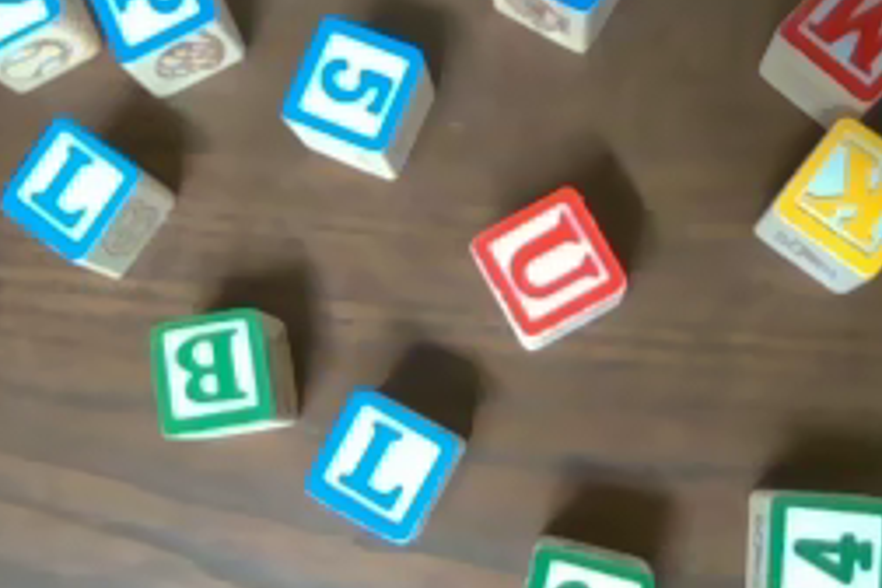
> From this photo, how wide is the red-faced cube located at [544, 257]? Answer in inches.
1.2 inches
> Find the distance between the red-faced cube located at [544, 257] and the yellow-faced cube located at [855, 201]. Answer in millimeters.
77 millimeters
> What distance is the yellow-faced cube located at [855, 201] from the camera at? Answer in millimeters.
279 millimeters
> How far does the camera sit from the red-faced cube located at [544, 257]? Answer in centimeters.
28.8 centimeters
